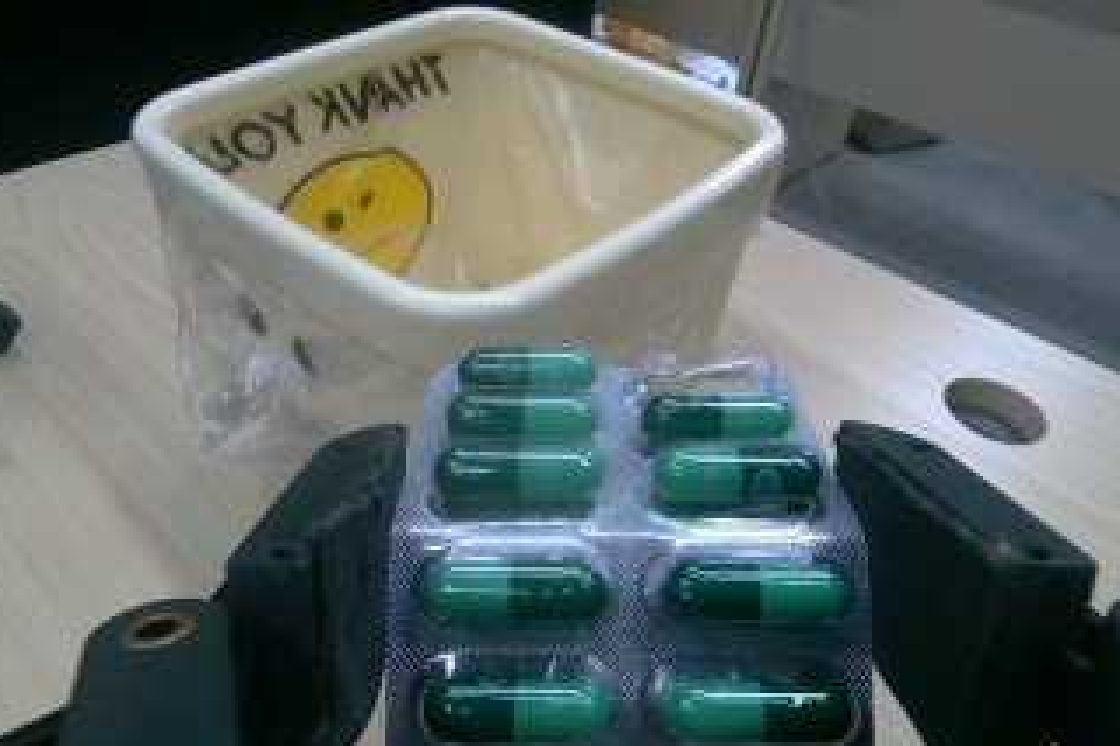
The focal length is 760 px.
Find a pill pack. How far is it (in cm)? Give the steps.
Position in the image: (628, 698)
Edge pixels: (390, 593), (866, 593)
Apparent span = 866 - 390 = 476 px
Real span ≈ 4.9 cm
Depth = focal length × real span / apparent span = 760 × 4.9 / 476 = 7.8 cm
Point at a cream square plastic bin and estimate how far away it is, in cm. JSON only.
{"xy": [449, 183], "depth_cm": 33.8}
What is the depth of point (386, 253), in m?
0.330
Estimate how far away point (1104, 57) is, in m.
1.216
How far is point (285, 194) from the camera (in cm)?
28.0
